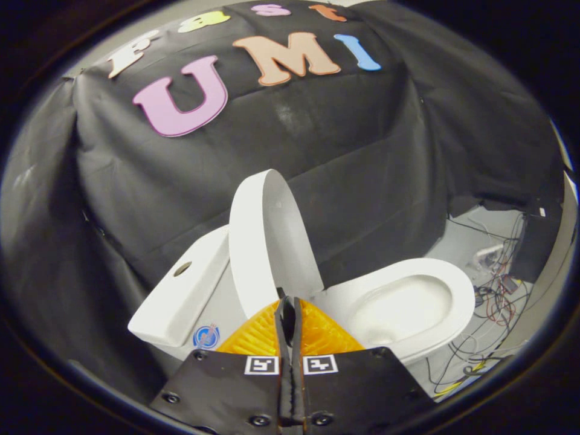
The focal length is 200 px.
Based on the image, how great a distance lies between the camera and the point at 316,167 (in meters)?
0.670

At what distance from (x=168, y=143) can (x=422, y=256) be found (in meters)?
1.269

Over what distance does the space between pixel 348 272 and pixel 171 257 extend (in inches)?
27.92

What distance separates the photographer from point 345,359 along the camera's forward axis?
0.060 m

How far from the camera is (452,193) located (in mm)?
974

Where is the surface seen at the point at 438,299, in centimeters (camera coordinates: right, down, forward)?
(37.1, 23.0, 34.9)

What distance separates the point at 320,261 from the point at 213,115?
71.0 cm

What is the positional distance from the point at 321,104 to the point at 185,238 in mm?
709

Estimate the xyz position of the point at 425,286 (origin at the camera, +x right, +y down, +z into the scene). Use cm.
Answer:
(35.9, 20.6, 40.5)

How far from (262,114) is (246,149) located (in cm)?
14.7

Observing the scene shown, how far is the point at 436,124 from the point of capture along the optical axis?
0.822 metres

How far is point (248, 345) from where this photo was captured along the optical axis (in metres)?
0.078

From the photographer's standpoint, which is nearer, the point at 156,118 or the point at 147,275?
the point at 156,118

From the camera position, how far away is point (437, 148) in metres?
0.840

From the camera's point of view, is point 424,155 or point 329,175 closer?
point 329,175

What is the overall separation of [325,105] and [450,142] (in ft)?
3.068

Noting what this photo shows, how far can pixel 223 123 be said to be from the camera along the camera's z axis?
0.529 meters

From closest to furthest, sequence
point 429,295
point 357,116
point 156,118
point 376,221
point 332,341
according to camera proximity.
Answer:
point 332,341 → point 429,295 → point 156,118 → point 357,116 → point 376,221

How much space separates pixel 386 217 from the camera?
2.635 ft

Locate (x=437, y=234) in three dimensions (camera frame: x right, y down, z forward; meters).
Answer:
(0.832, 0.098, 0.894)

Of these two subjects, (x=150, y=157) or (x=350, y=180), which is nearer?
(x=150, y=157)

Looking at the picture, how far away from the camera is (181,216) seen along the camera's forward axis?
56.1 centimetres

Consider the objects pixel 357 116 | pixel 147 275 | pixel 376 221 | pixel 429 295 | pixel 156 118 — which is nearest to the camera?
pixel 429 295
